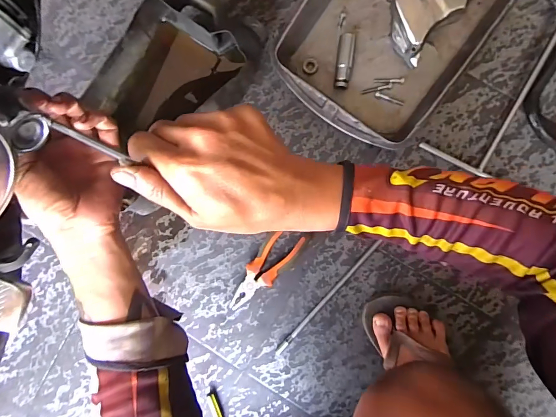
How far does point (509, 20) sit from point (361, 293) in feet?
1.536

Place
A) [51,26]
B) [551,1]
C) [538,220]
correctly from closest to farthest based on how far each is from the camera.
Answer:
[538,220]
[551,1]
[51,26]

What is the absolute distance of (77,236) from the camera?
294mm

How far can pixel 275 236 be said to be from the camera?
1.827ft

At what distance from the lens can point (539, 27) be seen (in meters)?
0.499

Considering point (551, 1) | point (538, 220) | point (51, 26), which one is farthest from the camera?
point (51, 26)

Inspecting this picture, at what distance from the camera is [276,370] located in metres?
0.588

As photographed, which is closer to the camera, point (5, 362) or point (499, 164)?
point (499, 164)

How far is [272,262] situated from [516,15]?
0.524m

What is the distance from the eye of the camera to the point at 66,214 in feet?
0.942

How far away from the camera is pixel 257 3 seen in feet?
1.834

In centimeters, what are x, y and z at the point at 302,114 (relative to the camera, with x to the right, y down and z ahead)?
(4.0, -15.0, 56.0)

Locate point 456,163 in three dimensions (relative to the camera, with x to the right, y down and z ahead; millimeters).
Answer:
(272, -68, 524)

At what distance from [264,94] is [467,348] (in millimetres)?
513

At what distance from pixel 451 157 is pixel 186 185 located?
0.448 metres

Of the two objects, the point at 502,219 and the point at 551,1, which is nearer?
the point at 502,219

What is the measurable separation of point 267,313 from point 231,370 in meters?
0.120

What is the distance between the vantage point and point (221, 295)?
0.595 m

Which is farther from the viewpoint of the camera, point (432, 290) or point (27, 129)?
point (432, 290)

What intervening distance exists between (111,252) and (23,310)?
3.21 inches

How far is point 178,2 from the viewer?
1.686 ft

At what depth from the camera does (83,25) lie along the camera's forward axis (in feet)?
1.955

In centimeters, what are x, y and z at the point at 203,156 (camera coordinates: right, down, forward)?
(-4.5, -3.2, 21.6)
